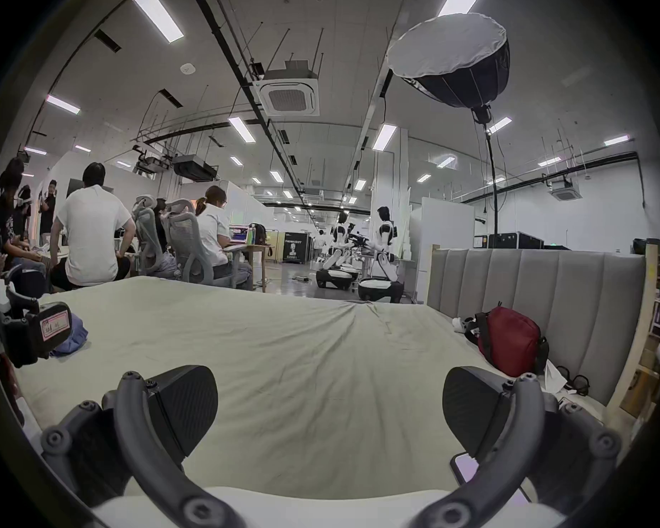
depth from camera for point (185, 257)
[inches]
50.7 in
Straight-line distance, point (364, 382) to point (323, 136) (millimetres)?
7630 mm
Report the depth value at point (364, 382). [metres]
0.385 m
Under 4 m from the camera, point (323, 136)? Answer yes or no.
No
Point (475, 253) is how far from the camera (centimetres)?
74.1 cm
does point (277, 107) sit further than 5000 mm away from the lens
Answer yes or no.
No
